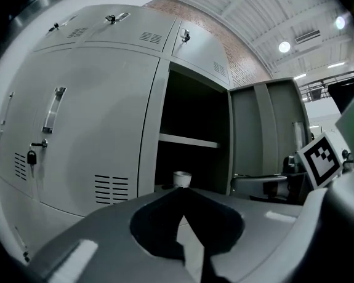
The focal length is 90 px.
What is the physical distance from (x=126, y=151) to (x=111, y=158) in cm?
3.1

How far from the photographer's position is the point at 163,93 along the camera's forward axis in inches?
8.31

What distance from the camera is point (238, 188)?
122 mm

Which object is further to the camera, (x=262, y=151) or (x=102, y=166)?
(x=262, y=151)

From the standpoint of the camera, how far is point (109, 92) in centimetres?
15.7

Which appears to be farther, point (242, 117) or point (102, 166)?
point (242, 117)

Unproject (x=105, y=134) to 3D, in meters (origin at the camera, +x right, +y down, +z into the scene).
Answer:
(-0.134, -0.013, 0.151)

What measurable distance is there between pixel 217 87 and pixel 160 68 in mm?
219

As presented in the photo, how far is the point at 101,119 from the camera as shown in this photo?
0.490 ft

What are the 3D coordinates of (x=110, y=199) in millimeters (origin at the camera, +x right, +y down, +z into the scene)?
(-126, 110, 140)

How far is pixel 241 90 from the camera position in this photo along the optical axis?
0.278 meters

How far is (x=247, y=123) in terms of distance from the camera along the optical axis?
0.261 m

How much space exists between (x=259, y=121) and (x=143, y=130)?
330 millimetres

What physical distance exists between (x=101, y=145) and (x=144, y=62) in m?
0.223

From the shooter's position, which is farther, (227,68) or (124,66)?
(227,68)

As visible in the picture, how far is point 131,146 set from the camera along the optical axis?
0.555 feet

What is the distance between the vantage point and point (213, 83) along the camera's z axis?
290 millimetres

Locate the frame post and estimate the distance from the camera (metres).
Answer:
(149, 138), 0.185 metres
